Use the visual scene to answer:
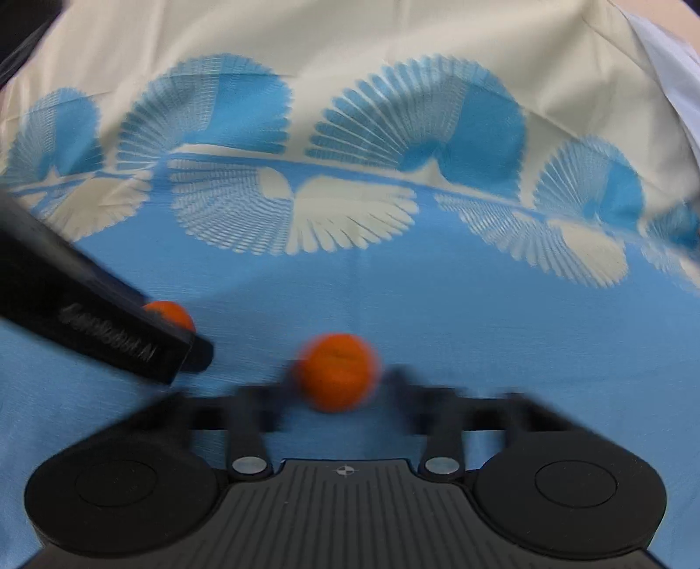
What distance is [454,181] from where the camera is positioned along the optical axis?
1.141 ft

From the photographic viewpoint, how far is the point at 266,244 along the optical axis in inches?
9.94

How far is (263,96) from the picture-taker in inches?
11.94

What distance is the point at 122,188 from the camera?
30.4 cm

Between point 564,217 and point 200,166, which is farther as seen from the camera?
point 564,217

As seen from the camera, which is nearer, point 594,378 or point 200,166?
point 594,378

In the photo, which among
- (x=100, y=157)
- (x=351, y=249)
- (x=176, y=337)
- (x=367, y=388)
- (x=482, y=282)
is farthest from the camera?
(x=100, y=157)

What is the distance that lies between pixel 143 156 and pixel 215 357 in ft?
1.080

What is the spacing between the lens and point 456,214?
0.319m

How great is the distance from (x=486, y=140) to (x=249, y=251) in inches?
11.16

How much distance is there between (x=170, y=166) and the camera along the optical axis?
0.972 feet

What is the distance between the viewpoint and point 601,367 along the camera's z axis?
16.6 centimetres

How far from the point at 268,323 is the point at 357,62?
29.0cm

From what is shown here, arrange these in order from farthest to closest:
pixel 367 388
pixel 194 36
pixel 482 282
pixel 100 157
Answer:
pixel 100 157, pixel 194 36, pixel 482 282, pixel 367 388

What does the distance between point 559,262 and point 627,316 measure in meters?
0.087

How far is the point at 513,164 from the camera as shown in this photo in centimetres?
34.5

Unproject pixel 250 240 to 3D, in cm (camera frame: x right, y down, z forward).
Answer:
(-7.9, -4.4, 25.7)

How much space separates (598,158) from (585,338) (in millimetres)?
346

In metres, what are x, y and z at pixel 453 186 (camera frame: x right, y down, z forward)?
(0.122, -0.124, 0.349)

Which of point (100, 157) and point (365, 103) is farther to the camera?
point (100, 157)

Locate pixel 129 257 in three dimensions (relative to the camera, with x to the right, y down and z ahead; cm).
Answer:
(-18.1, -3.0, 23.0)

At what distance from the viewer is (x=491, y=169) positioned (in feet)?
1.127

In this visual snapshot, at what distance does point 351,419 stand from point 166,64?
0.439 metres
